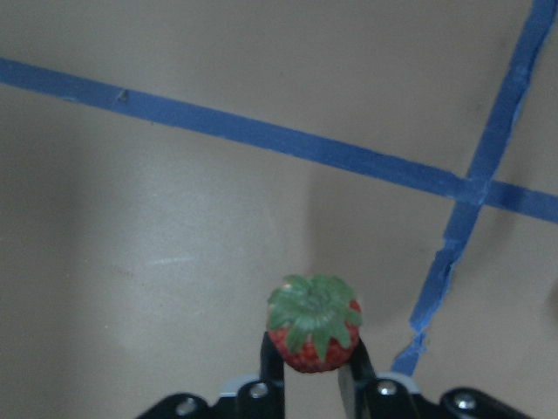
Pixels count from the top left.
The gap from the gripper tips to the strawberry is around 4.0cm.
